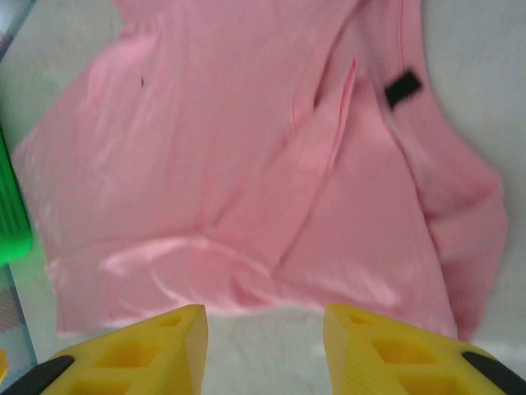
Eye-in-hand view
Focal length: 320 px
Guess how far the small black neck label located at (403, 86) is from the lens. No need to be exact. 20 centimeters
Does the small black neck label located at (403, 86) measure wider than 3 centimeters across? No
